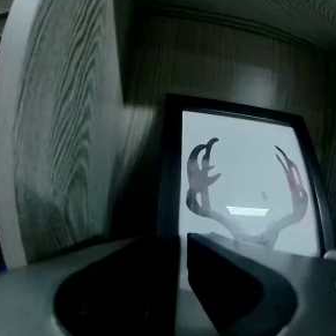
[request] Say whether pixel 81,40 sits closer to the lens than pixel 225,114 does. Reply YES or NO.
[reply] YES
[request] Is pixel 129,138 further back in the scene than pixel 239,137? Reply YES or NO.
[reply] YES
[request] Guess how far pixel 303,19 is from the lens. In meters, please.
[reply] roughly 0.105 m
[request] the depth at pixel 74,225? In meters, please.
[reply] roughly 0.079 m
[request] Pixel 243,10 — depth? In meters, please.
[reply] roughly 0.117 m
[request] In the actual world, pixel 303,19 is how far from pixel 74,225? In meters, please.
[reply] roughly 0.243 m
